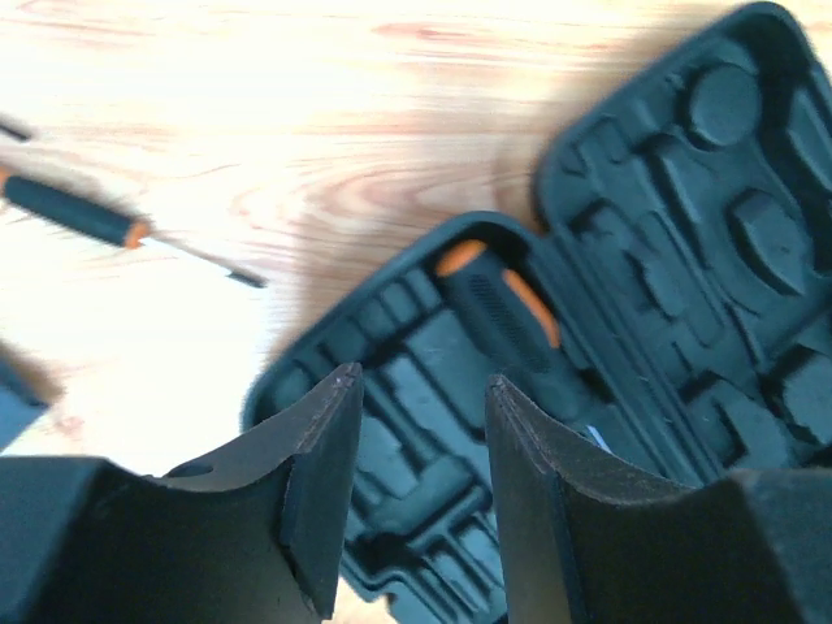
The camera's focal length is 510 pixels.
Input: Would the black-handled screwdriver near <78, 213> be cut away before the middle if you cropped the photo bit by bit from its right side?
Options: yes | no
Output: no
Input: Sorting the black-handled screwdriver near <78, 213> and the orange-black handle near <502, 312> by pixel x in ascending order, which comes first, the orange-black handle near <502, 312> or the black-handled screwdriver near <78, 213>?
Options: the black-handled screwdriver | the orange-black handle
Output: the black-handled screwdriver
